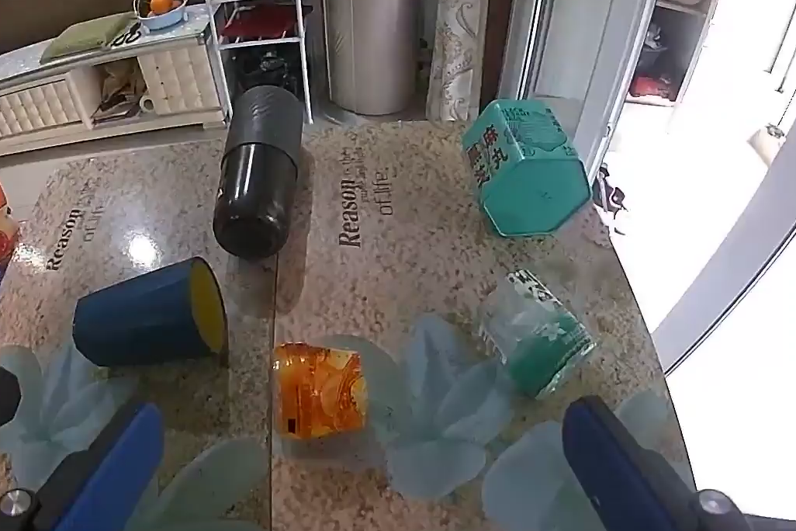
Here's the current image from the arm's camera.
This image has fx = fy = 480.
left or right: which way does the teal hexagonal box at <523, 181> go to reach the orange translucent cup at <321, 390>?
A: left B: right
A
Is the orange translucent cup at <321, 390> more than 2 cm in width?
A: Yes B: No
A
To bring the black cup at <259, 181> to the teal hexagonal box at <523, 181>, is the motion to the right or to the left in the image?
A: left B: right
B
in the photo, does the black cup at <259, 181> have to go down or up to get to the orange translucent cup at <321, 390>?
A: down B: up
A
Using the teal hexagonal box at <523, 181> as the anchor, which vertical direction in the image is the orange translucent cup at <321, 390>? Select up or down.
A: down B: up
A
